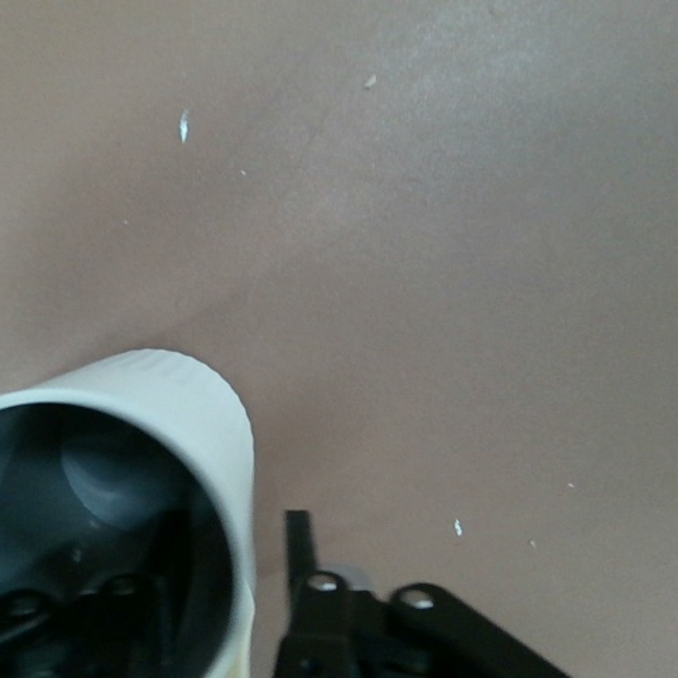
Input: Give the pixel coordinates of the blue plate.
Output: No blue plate in view
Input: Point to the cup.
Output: <78, 503>
